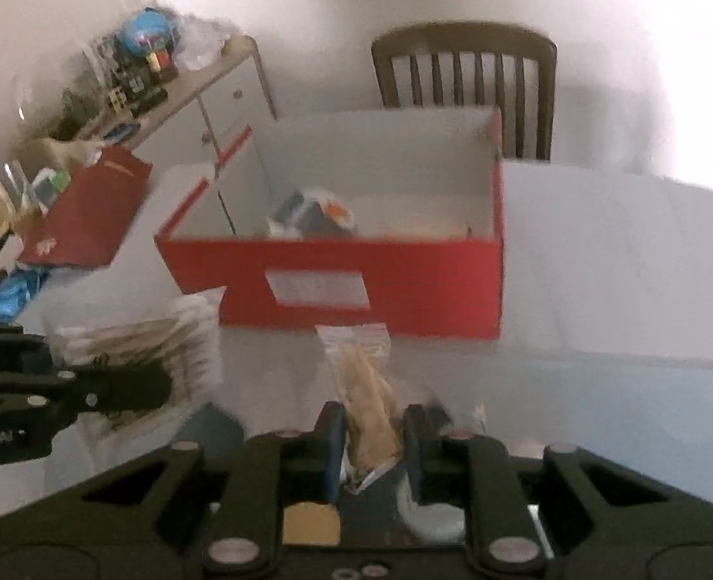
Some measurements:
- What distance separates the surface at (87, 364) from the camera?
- Its depth is about 6.5 in.
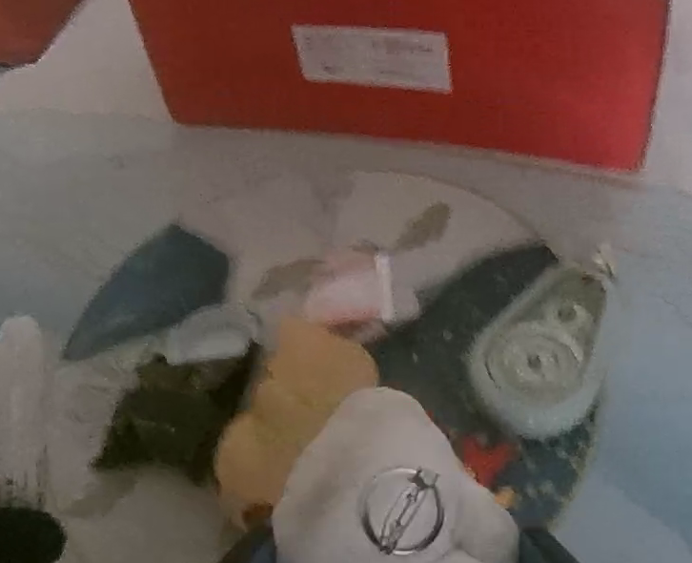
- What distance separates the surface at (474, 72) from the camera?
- Its depth is about 13.0 in.
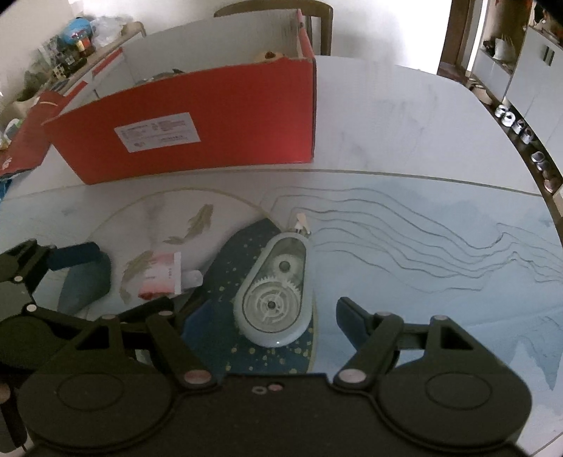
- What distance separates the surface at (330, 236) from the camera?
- Its depth is about 7.9 in.
